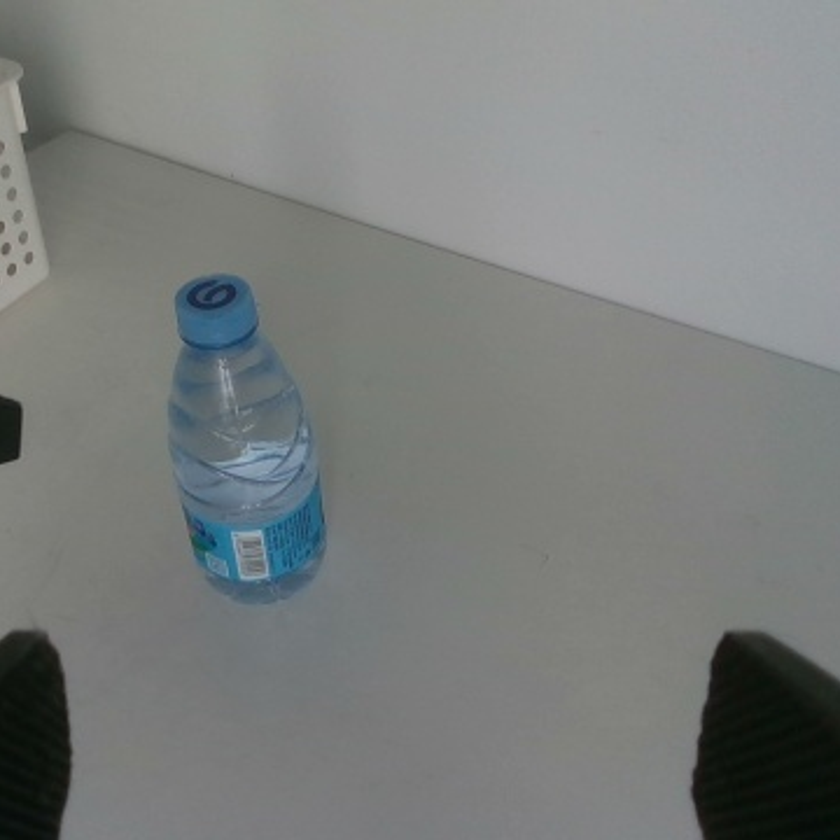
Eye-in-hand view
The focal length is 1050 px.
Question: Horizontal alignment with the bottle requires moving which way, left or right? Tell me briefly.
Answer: Should be left.

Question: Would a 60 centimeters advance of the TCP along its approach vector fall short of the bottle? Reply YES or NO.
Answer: NO

